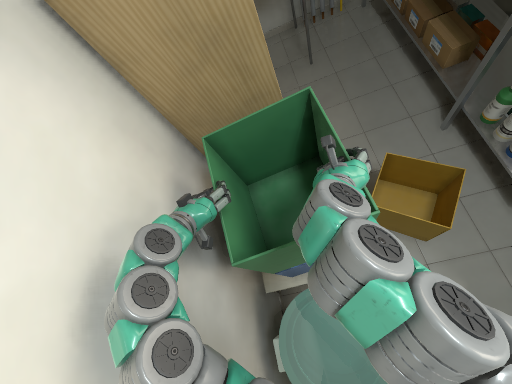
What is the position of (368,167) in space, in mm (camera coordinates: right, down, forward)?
(205, -45, 441)

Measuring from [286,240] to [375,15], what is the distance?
87.40 inches

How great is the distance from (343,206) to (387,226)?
4.282ft

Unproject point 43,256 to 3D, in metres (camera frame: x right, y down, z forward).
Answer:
(-0.279, 0.085, 0.318)

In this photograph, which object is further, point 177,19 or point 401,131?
point 401,131

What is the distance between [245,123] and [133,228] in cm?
36.0

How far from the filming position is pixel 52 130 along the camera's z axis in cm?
38.3

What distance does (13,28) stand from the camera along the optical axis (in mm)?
373

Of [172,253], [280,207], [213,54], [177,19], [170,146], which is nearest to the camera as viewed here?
[172,253]

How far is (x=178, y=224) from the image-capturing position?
408 millimetres

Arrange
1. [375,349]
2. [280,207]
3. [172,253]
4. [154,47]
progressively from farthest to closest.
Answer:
[280,207]
[154,47]
[172,253]
[375,349]

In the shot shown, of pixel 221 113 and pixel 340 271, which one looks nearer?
pixel 340 271

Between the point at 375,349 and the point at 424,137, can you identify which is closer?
the point at 375,349

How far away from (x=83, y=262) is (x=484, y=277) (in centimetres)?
168.4

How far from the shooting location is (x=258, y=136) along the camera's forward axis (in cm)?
68.5

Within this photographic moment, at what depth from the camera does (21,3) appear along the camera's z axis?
0.399 m

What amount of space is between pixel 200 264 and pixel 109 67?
0.547 metres

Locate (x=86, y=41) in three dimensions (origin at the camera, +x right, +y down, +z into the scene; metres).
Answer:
(-0.351, -0.312, 0.501)

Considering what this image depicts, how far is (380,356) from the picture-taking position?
218mm

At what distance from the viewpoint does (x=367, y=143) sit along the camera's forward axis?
65.07 inches

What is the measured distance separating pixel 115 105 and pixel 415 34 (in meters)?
1.899

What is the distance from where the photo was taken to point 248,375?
31.7 cm

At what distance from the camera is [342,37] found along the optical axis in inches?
80.39
